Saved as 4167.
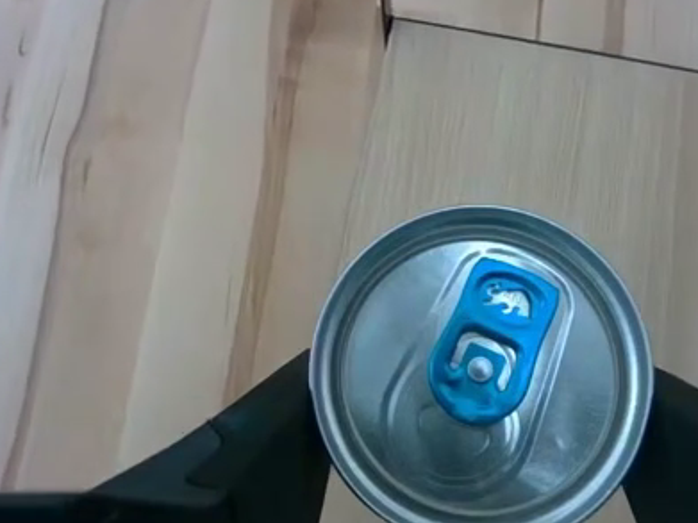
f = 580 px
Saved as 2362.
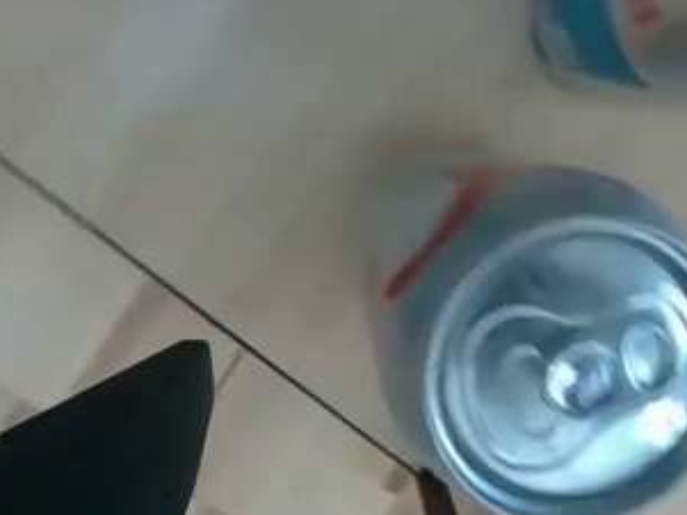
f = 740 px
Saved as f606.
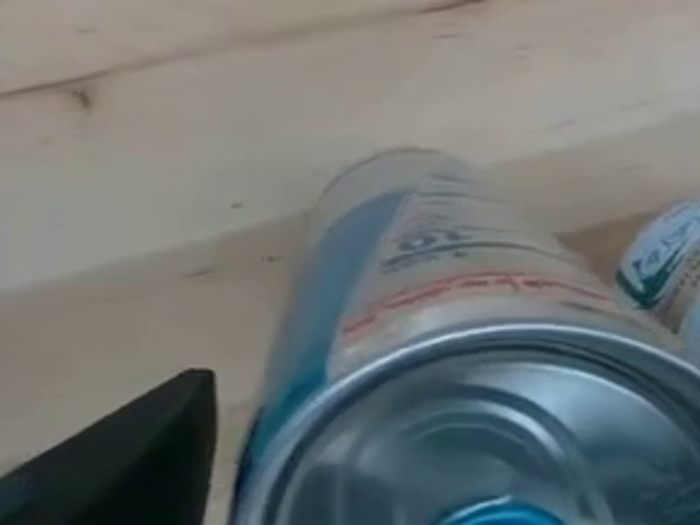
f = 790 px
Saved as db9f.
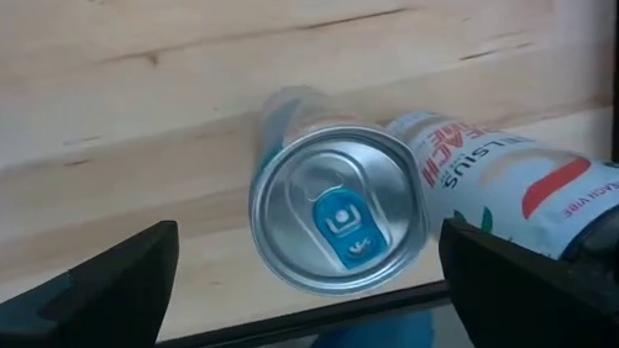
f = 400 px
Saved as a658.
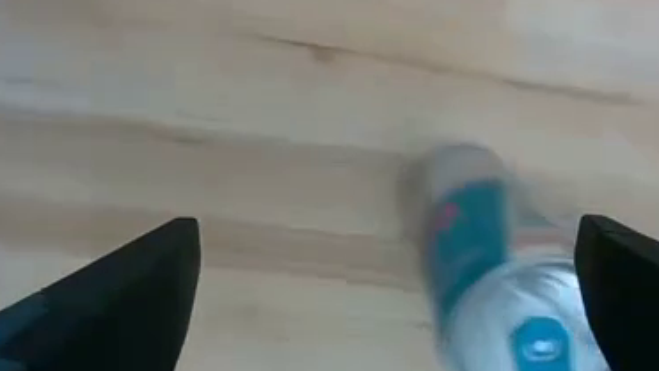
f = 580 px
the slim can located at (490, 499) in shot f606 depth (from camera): 7.3 centimeters.
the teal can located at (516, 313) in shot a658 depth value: 15.7 centimeters.
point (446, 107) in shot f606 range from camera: 19.1 centimeters.
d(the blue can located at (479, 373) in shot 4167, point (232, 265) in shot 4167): 21.7 centimeters.
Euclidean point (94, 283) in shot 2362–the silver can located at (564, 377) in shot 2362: 20.7 centimeters.
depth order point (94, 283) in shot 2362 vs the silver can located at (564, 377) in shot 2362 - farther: Point (94, 283) in shot 2362.
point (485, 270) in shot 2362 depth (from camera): 11.8 centimeters.
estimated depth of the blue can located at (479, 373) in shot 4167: 8.5 centimeters.
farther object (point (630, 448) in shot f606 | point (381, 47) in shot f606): Point (381, 47) in shot f606.
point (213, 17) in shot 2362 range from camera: 22.9 centimeters.
